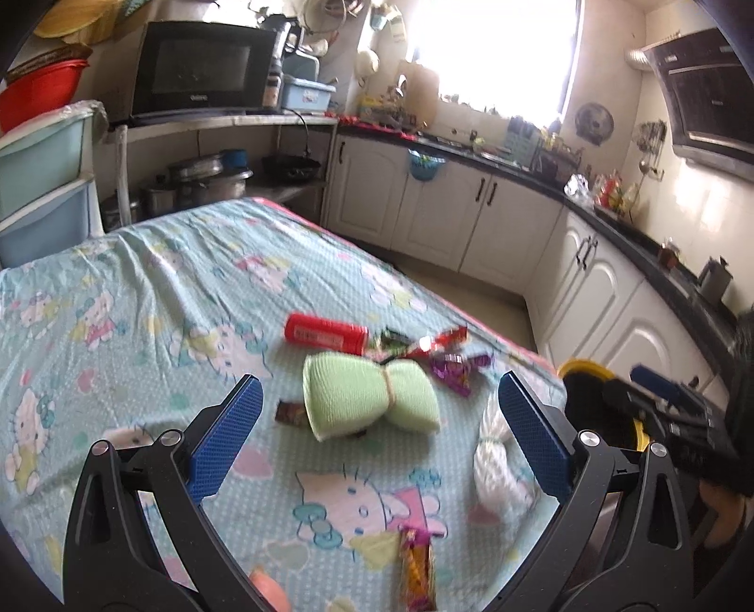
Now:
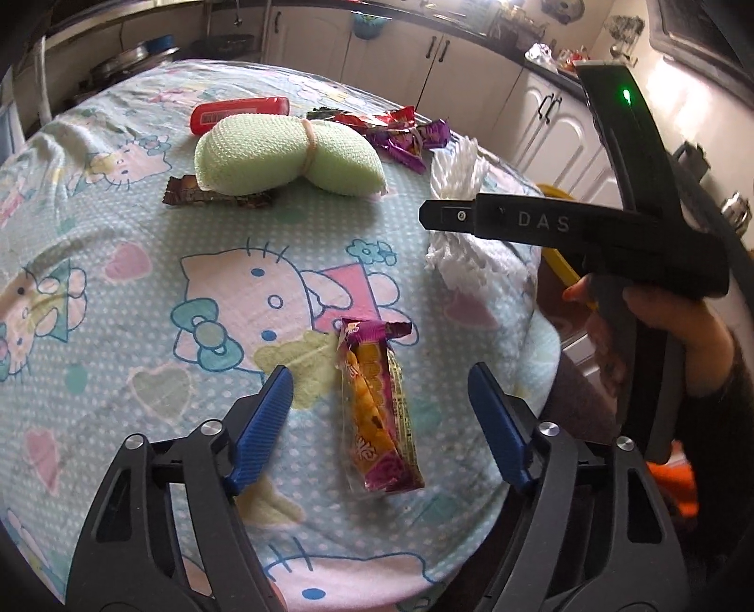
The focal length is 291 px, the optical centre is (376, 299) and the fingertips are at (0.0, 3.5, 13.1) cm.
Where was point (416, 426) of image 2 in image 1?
[438, 581]
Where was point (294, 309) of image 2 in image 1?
[375, 516]
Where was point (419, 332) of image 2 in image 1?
[448, 530]
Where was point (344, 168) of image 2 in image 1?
[413, 418]
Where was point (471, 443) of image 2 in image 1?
[469, 591]
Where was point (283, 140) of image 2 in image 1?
[370, 397]
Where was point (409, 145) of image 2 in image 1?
[460, 372]
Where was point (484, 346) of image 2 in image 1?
[488, 537]
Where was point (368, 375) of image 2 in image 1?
[417, 561]
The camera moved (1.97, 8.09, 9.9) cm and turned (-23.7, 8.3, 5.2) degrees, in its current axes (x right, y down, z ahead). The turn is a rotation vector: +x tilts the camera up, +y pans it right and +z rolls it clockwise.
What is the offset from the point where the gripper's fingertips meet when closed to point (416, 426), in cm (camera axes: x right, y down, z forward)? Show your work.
Match in image 1: (438, 581)
Lens distortion: too large to triangulate
Depth by eye ≈ 12.0 cm
Right of the camera ≈ 1.8 cm
Down from the camera ≈ 5.6 cm
Offset = (right, down, depth) - fingertips = (1.8, 5.6, 12.0) - (0.0, 3.5, 13.1) = (1.8, 2.1, -1.1) cm
Between the fingers? maybe
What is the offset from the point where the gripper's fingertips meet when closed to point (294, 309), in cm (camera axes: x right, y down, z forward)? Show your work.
Match in image 1: (375, 516)
Lens distortion: too large to triangulate
Depth by eye ≈ 13.8 cm
Right of the camera = (x - centre x) · depth / focal length = (294 - 376) · 13.8 / 291 = -3.9 cm
Down from the camera = (y - centre y) · depth / focal length = (309 - 299) · 13.8 / 291 = 0.5 cm
Offset = (right, down, depth) - fingertips = (-3.9, 0.5, 13.8) - (0.0, 3.5, 13.1) = (-3.9, -3.0, 0.7) cm
Between the fingers? no
